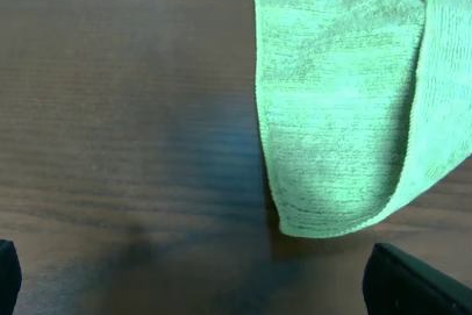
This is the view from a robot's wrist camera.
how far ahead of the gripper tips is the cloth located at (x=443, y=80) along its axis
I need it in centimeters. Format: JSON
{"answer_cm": 12.4}
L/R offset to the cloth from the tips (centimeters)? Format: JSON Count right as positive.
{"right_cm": 13.9}
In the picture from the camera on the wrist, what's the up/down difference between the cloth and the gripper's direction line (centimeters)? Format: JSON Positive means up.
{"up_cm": 0.5}
